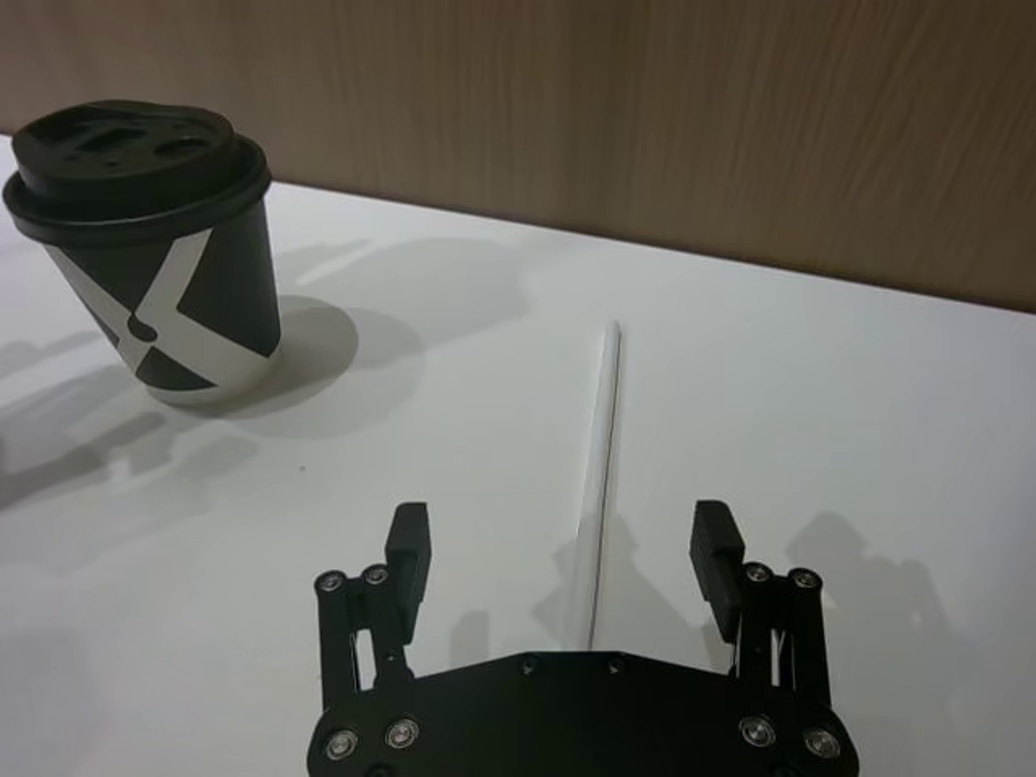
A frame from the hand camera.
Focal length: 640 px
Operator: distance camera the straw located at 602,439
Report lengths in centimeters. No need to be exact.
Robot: 28 centimeters
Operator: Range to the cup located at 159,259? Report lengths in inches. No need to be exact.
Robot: 9 inches
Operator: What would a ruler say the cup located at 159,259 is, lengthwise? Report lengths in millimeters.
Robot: 117 millimeters
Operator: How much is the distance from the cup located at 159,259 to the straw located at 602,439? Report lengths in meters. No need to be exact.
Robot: 0.18 meters
